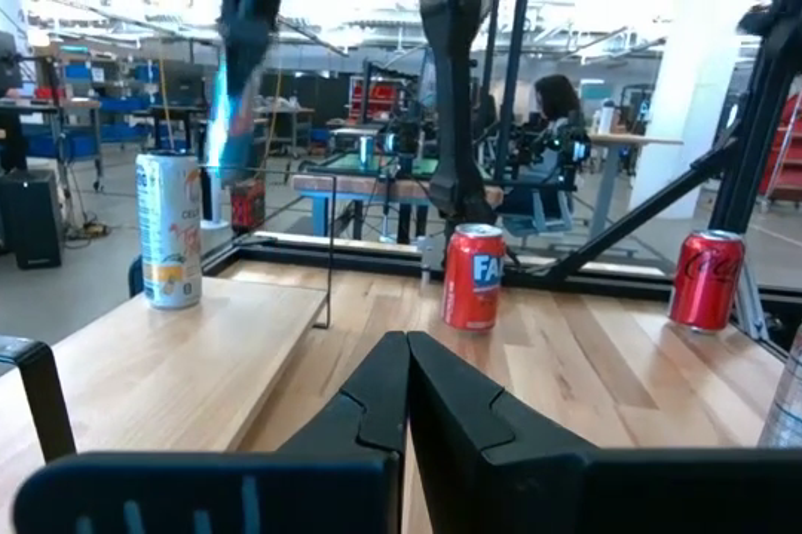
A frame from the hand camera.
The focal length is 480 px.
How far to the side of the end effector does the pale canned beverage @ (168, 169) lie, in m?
Best guess: 0.193 m left.
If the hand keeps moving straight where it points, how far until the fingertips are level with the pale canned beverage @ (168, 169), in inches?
I'd say 13.9 in.
